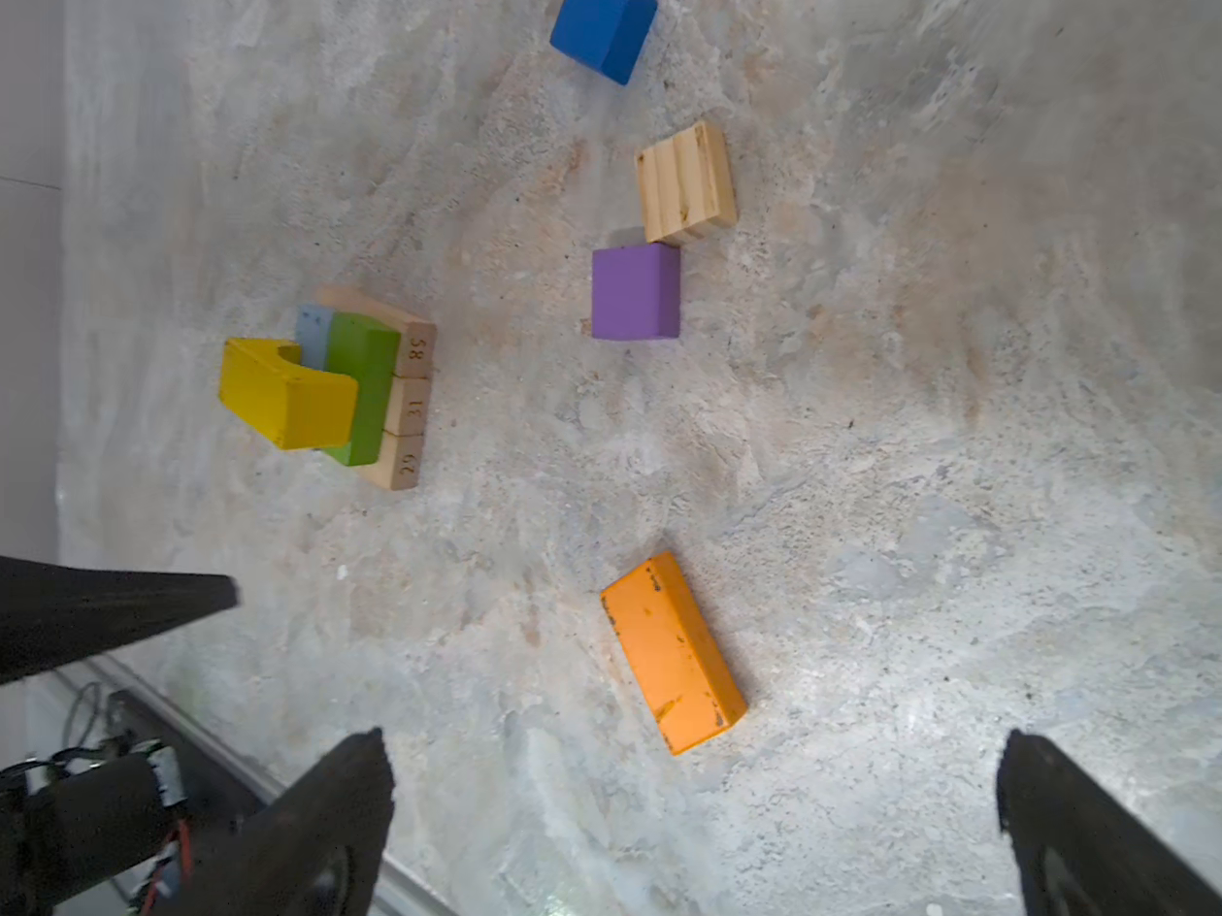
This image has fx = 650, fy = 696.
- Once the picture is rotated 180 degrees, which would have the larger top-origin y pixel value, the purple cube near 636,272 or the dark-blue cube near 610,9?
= the dark-blue cube
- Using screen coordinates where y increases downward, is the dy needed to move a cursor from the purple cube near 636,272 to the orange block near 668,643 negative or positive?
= positive
